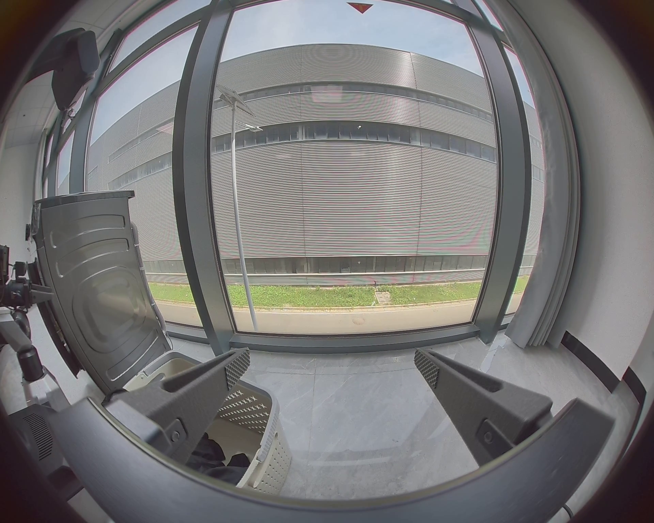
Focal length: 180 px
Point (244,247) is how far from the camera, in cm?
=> 75.7 cm
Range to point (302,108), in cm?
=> 56.9 cm
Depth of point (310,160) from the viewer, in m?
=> 0.641 m
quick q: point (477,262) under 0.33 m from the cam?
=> No
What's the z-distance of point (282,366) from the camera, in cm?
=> 75.1 cm
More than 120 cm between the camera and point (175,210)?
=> No
